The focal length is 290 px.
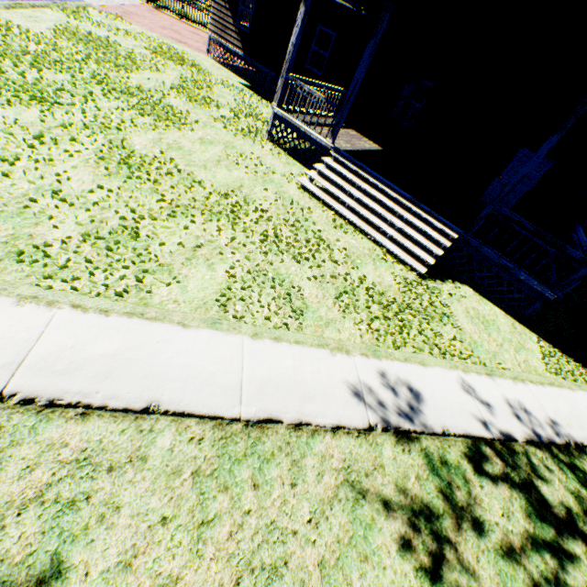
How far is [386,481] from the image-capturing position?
3.46 meters

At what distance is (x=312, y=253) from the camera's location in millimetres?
6395

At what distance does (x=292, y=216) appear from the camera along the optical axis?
7344 mm

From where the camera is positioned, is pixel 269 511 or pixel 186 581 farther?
pixel 269 511

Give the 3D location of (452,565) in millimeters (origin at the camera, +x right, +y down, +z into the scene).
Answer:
(1678, 2868, 3096)

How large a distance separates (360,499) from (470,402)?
2.83m

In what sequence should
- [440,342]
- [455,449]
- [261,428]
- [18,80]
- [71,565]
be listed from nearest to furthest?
[71,565], [261,428], [455,449], [440,342], [18,80]

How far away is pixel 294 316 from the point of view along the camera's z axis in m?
4.94

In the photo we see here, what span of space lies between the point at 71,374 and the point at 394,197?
8680 millimetres

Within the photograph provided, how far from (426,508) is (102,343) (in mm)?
4212

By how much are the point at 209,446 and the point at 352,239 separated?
19.8 ft

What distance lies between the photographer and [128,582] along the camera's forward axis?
2.21m

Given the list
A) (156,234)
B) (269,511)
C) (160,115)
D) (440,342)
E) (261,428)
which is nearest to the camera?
(269,511)

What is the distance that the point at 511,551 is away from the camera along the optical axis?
342 cm

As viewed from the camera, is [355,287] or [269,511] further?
[355,287]

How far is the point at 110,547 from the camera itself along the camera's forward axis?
7.53ft

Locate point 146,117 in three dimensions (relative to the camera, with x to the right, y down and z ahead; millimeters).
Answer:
(-4142, -4942, 8258)

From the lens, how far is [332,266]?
254 inches

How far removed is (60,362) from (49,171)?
13.3 feet

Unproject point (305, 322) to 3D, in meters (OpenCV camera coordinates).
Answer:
(0.21, 0.49, 4.95)

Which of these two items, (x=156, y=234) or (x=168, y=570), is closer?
(x=168, y=570)

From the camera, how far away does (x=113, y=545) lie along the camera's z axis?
7.57ft

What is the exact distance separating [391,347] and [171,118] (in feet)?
28.9
